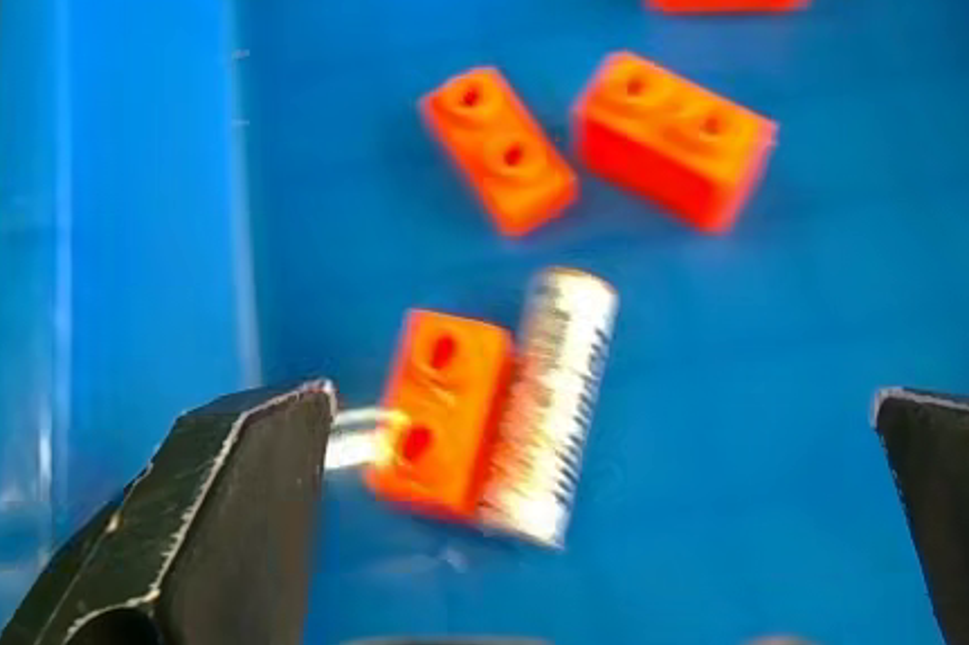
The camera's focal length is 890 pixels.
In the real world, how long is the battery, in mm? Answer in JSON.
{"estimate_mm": 47}
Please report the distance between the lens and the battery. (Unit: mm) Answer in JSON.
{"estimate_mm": 152}
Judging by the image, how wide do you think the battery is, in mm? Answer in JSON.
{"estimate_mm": 15}
